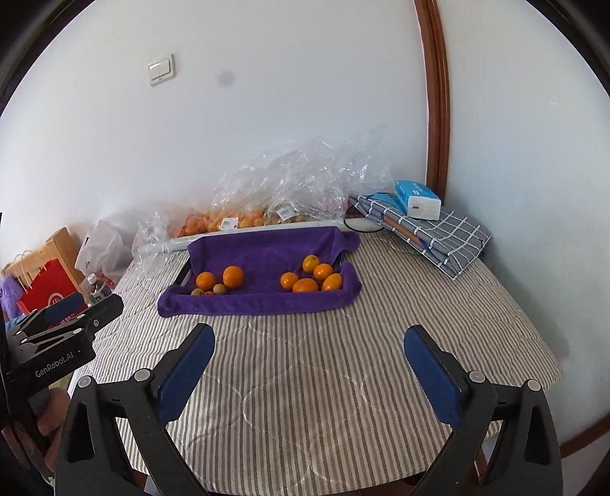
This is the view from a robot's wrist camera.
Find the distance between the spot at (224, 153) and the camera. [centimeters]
I'd say 59.3 centimeters.
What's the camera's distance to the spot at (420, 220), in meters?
Estimated at 0.528 meters.
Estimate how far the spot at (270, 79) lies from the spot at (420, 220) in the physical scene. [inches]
Approximately 21.4 inches.
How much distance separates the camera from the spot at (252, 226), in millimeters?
Around 596 millimeters.
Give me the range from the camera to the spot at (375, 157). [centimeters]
It's 46.4 centimeters away.
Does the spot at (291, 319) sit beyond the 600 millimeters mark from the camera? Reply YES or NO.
NO
